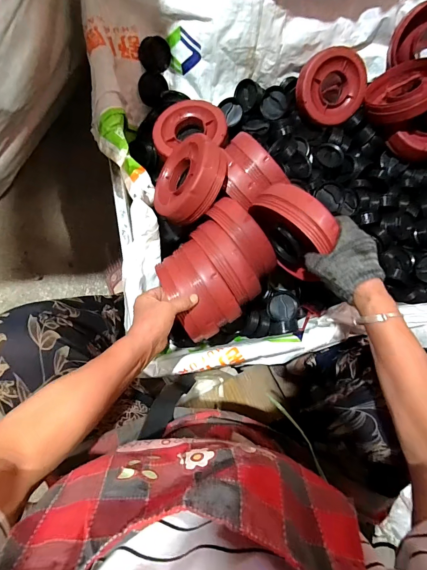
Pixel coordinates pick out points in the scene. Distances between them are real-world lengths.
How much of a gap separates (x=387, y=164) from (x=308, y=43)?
347 mm

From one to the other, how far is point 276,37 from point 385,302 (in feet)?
2.22

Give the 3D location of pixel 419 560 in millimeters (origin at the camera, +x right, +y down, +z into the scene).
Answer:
(146, 196, 224)

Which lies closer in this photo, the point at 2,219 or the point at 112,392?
the point at 112,392

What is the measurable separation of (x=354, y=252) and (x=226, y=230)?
0.20 m

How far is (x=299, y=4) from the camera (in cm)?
73.3

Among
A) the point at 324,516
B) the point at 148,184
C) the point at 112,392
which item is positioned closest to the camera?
the point at 324,516

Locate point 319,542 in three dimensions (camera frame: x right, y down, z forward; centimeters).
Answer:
(7.1, 17.3, 21.1)

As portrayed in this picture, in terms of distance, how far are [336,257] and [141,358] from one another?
0.29 m

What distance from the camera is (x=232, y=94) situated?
82.8 centimetres

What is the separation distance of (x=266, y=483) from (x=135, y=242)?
0.47 meters

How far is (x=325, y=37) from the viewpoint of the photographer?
765 mm

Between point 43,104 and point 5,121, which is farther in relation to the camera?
point 43,104

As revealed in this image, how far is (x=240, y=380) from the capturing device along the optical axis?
0.65 m

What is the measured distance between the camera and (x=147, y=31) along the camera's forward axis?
733 mm

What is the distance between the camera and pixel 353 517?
0.799 feet

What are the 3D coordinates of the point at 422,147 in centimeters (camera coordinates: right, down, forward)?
(49.3, -32.3, 76.5)

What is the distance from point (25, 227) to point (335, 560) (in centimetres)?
89.1

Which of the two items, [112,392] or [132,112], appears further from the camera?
[132,112]

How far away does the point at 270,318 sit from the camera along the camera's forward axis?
2.306 feet

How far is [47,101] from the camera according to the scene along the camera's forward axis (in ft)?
2.36

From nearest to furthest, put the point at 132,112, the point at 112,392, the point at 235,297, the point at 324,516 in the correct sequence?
the point at 324,516 < the point at 112,392 < the point at 235,297 < the point at 132,112

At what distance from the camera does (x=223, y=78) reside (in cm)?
79.7
